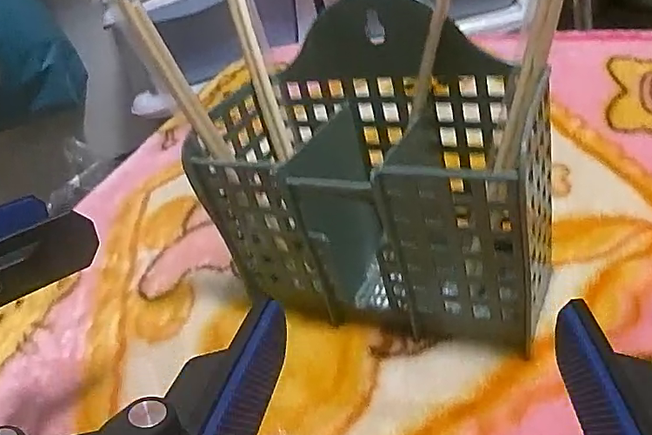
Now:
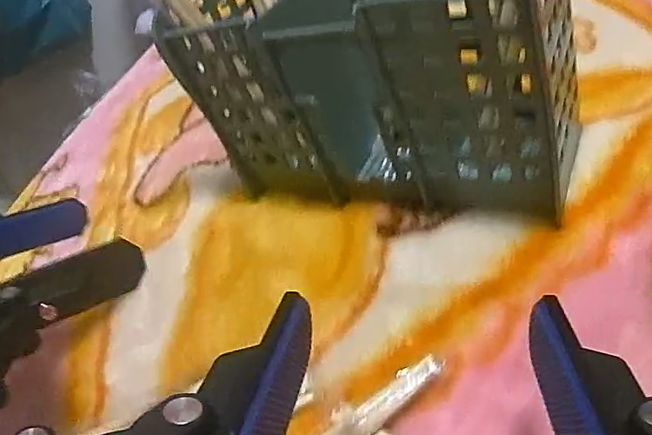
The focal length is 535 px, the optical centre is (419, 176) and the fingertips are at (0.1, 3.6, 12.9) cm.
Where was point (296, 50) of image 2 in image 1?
[314, 196]
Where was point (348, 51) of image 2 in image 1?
[358, 199]
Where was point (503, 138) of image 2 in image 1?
[485, 283]
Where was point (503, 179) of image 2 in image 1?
[483, 317]
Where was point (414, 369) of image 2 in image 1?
out of view
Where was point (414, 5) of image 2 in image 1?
[421, 178]
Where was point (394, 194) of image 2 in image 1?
[385, 319]
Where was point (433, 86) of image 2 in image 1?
[430, 240]
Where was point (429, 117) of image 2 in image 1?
[424, 264]
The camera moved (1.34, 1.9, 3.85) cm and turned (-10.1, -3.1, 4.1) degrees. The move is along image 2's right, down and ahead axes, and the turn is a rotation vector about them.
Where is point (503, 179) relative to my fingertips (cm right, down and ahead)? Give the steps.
In image 1: (483, 317)
Lens distortion: too large to triangulate
Estimated depth ≈ 21.7 cm
Right of the camera = (x − centre x) × depth ÷ focal length = (503 − 419) × 21.7 ÷ 535 = 3.4 cm
Down from the camera = (y − centre y) × depth ÷ focal length = (179 − 176) × 21.7 ÷ 535 = 0.1 cm
Offset = (right, down, depth) − fingertips = (3.4, 0.1, 21.7) − (0.1, 3.6, 12.9) = (3.3, -3.5, 8.8) cm
Would the fingertips close on that exact spot? no
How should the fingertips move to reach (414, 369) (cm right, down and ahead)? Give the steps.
In image 1: out of view, so can't triangulate
Estimated depth ≈ 17.8 cm
Right of the camera ≈ -0.2 cm
Down from the camera ≈ 6.7 cm
Offset = (right, down, depth) − fingertips = (-0.2, 6.7, 17.8) − (0.1, 3.6, 12.9) = (-0.3, 3.1, 4.9) cm
Would the fingertips close on that exact spot? no
